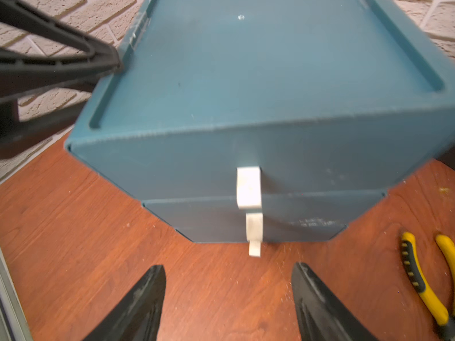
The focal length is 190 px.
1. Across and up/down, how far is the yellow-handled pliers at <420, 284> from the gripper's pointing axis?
right 8.2 inches; down 4.5 inches
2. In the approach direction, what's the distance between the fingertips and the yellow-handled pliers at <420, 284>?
3.0 inches
